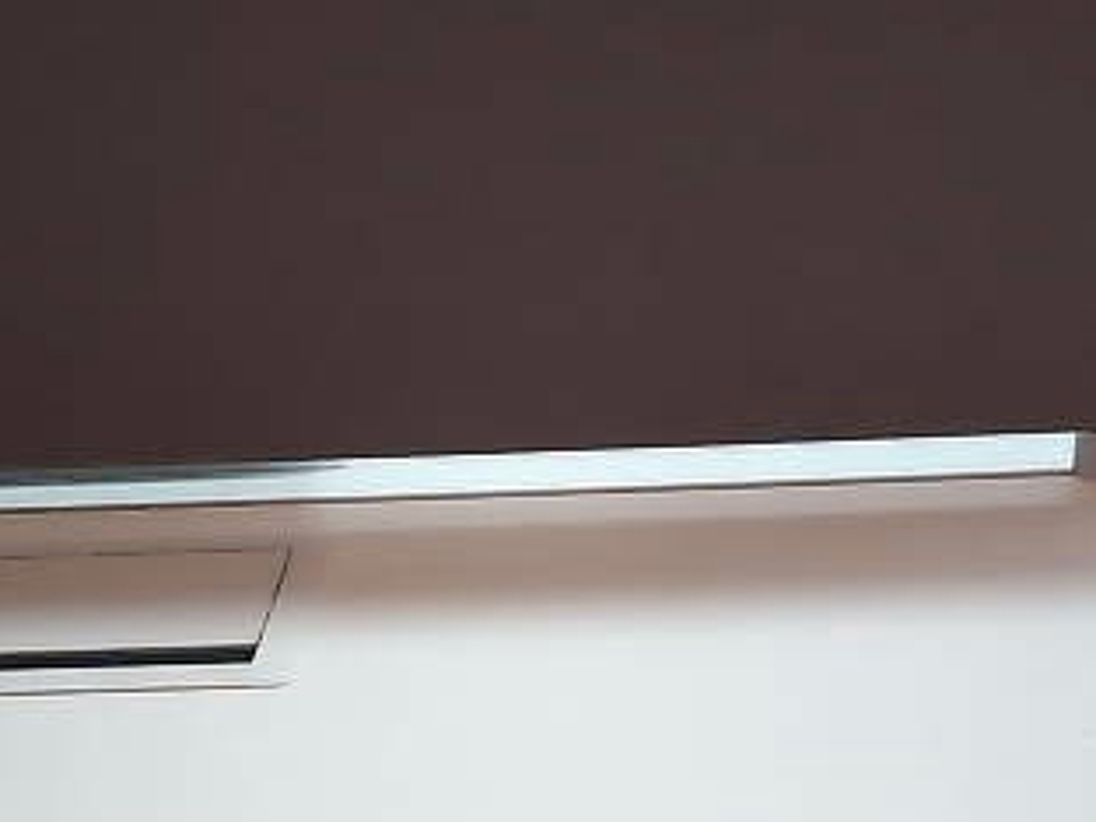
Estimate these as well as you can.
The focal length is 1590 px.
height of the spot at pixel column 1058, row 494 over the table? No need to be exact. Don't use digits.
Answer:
Zero centimetres
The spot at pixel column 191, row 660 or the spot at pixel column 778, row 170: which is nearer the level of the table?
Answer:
The spot at pixel column 191, row 660
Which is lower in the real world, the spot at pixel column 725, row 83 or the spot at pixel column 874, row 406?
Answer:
The spot at pixel column 874, row 406
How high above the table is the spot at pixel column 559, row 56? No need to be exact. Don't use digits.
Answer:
Seventeen centimetres
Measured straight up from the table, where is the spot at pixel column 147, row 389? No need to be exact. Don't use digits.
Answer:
Six centimetres
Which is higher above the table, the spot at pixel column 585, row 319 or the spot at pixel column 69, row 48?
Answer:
The spot at pixel column 69, row 48
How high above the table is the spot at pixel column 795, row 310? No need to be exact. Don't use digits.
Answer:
Eight centimetres
